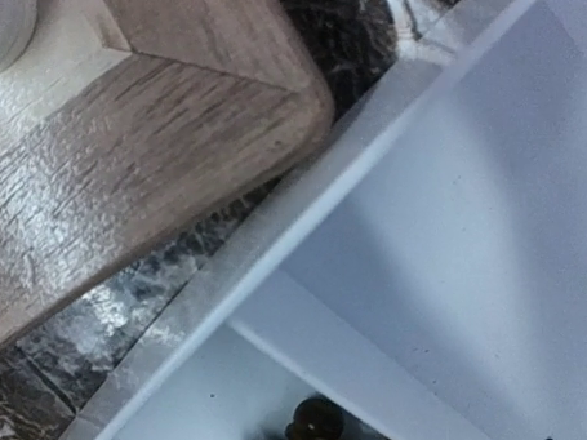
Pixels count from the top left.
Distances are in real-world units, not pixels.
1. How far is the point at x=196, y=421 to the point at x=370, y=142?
About 7.8 cm.
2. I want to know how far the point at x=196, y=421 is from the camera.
About 9.2 cm.
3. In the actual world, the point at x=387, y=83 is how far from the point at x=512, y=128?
About 3.2 cm.
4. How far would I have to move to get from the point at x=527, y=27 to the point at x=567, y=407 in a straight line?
About 10.0 cm.
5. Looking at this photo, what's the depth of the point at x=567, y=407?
About 10.1 cm.
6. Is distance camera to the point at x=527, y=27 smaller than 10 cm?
Yes.
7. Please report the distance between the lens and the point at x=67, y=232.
About 5.6 cm.
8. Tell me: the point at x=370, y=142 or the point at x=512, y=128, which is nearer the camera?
The point at x=370, y=142.
